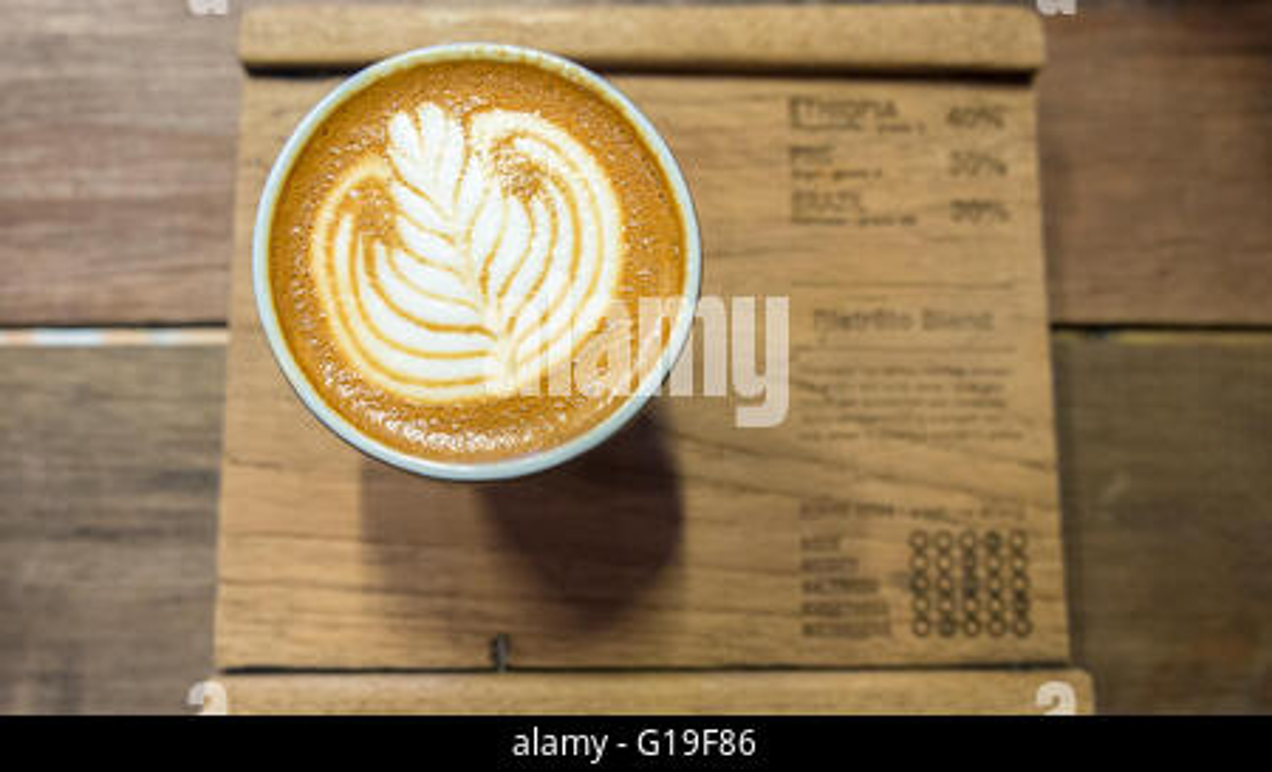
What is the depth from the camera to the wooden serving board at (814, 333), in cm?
31.6
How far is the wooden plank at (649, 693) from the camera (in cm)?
30.6
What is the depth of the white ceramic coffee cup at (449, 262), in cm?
27.0
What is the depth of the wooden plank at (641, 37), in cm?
32.1
